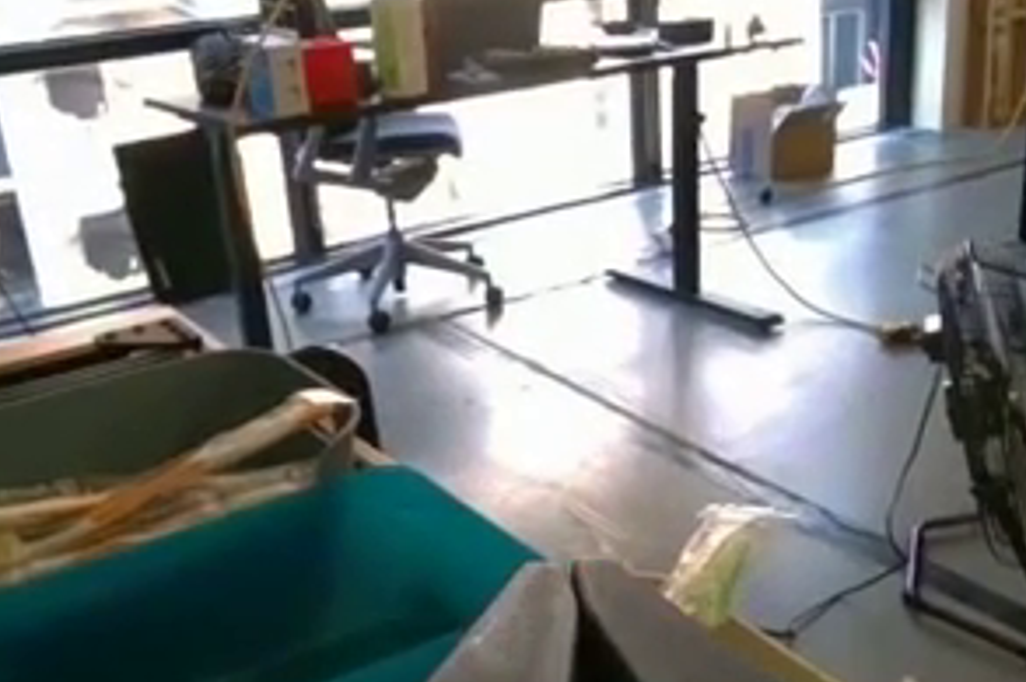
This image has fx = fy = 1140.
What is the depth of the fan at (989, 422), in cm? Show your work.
Actual size ≈ 56.6 cm
Edges: (983, 639), (994, 286)
Size in the image = √((994 − 983)² + (639 − 286)²) = 353 px
Distance = focal length × actual size / size in the image = 1140 × 56.6 / 353 = 182.8 cm
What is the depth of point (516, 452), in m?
2.555
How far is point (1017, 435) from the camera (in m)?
1.750
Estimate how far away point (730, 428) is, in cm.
257.7
